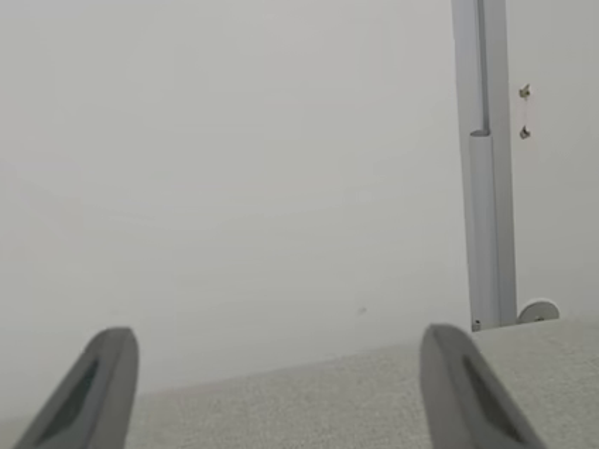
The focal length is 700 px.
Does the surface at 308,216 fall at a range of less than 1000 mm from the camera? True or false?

true

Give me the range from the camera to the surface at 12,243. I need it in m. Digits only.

0.589

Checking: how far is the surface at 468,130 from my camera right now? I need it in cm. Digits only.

67.6

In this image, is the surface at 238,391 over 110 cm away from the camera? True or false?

false

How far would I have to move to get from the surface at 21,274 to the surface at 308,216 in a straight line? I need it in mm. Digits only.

256

